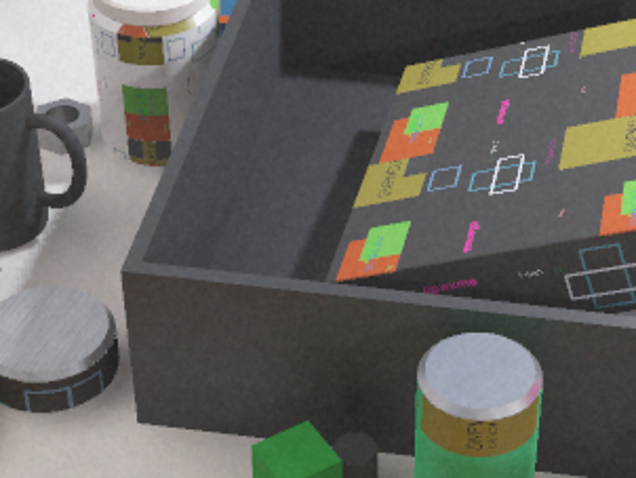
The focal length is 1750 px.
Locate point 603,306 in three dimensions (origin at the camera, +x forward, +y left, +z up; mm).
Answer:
(984, -162, -38)

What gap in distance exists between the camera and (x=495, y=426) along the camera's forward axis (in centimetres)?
89.3

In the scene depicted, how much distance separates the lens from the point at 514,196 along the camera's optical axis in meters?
1.031

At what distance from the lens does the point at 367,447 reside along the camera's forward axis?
99.9cm

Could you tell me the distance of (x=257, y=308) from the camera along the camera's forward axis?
38.59 inches

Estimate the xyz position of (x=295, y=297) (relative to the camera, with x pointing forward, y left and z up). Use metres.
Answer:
(0.970, 0.012, -0.033)

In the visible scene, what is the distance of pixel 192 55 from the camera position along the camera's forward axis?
3.941 feet

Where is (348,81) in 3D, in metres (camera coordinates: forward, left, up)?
(1.332, -0.023, 0.120)

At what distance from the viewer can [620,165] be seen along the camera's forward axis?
102.2cm

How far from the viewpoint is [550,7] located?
127.3 cm

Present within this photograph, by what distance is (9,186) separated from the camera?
115.6 cm

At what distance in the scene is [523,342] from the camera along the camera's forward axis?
3.146 ft
